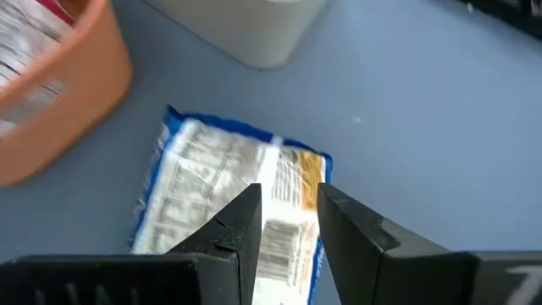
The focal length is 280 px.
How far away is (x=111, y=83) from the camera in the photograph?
163 mm

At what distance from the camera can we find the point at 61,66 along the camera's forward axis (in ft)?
0.385

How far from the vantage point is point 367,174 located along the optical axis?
19.7 centimetres

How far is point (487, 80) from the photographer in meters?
0.228

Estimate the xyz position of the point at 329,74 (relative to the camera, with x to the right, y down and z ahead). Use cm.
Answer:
(4.6, -6.0, 21.4)

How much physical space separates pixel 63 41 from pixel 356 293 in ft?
0.464

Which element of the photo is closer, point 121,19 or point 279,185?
point 279,185

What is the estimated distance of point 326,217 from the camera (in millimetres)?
92

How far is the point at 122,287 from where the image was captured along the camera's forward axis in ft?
0.115

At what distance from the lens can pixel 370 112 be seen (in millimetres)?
209

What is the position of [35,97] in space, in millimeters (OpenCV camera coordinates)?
(-103, -24, 120)

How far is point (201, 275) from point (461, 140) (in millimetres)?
236

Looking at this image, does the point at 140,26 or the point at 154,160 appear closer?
the point at 154,160

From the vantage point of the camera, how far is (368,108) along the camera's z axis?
21.0 cm

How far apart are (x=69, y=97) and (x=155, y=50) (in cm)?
8.3

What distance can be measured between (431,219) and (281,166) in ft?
0.398

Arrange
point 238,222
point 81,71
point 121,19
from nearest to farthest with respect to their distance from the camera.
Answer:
point 238,222 < point 81,71 < point 121,19
